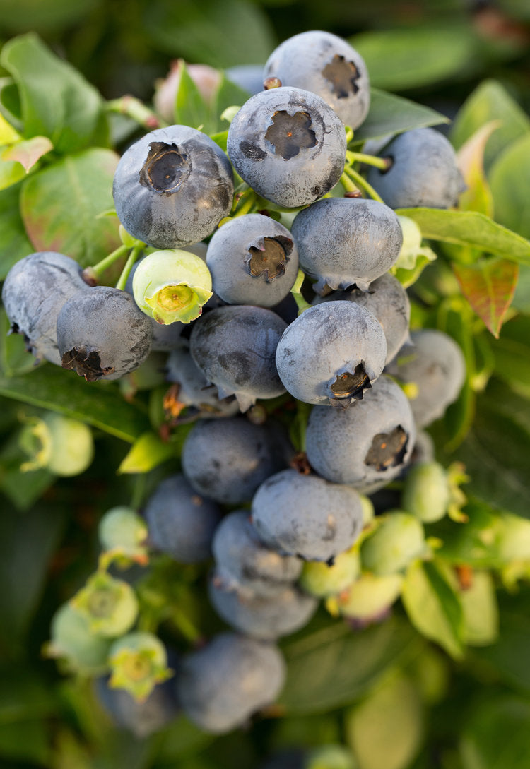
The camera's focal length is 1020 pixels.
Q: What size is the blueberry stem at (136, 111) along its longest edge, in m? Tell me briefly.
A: 0.01m or so.
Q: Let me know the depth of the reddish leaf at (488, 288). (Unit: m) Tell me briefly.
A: 0.16m.
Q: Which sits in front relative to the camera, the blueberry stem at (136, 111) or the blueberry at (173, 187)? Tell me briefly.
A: The blueberry, by the look of it.
